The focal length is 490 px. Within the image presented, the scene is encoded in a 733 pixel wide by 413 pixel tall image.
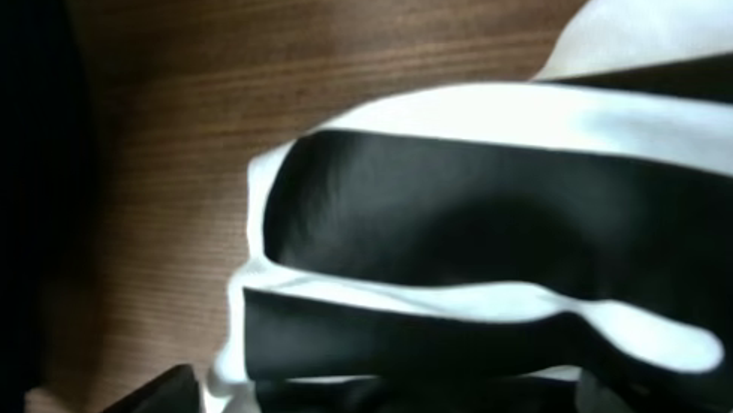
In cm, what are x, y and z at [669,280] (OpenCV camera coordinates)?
(5.8, 1.4, 8.9)

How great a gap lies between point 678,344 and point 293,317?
80mm

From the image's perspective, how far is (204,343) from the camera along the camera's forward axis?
0.144m

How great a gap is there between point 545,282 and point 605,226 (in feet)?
0.053

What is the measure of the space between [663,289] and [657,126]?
3.1 cm

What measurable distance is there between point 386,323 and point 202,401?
6.5 centimetres

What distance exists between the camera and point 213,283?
0.467 feet

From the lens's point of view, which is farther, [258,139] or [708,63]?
[258,139]

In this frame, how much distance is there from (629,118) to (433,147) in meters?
0.038

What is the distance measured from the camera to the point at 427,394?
0.108 meters

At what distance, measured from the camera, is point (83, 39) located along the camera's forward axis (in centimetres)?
15.4

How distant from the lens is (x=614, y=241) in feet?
0.303

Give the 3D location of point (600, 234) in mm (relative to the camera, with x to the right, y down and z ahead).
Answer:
(46, 5, 93)

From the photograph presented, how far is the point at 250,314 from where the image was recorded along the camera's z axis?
0.381ft

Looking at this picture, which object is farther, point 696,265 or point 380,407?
point 380,407

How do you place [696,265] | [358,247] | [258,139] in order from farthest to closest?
[258,139] → [358,247] → [696,265]

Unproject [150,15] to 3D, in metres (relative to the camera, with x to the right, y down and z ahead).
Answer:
(-0.063, -0.056, 0.147)

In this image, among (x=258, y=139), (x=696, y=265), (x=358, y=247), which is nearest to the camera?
(x=696, y=265)

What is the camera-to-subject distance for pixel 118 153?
0.151 meters

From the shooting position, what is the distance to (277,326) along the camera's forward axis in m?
0.114

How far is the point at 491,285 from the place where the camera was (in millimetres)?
101

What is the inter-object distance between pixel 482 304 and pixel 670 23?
7.0 centimetres
